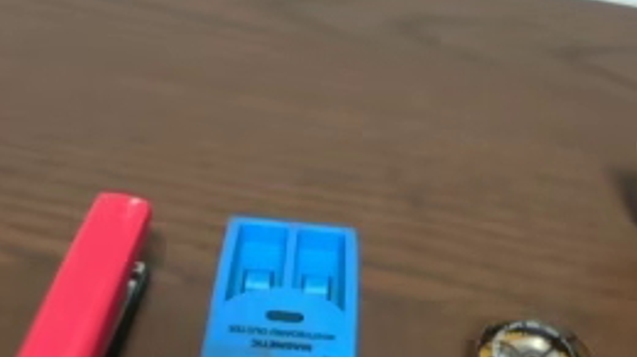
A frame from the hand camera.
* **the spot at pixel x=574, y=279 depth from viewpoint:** 0.35 m
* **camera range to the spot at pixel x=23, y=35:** 0.45 m
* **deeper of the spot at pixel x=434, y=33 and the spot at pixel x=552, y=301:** the spot at pixel x=434, y=33
